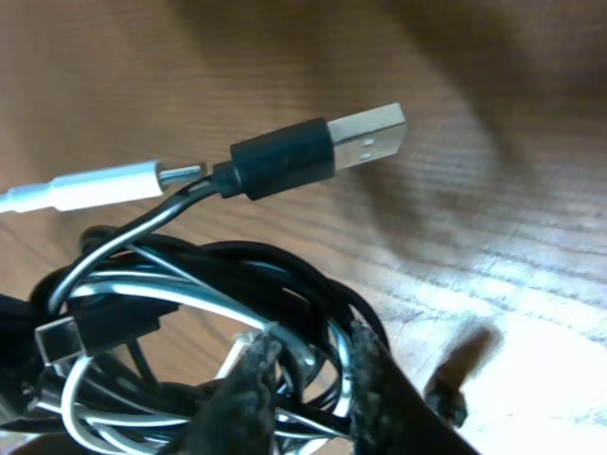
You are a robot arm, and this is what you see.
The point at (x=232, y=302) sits 11 centimeters from the camera.
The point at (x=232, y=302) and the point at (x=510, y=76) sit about 11 centimeters from each other.
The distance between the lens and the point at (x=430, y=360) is 18 centimeters.
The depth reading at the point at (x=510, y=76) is 13 centimeters.
